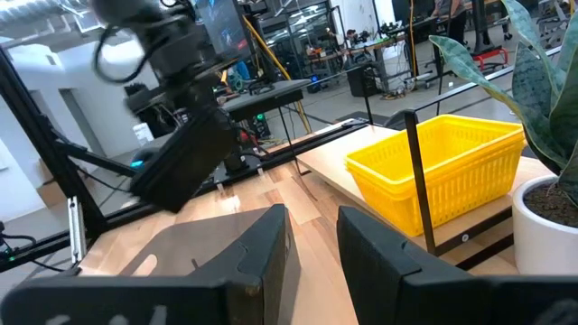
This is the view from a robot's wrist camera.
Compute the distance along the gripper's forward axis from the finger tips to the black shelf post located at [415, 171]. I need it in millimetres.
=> 124 millimetres
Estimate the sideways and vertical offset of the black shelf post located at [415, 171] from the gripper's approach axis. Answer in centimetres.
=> right: 9.4 centimetres, down: 3.4 centimetres
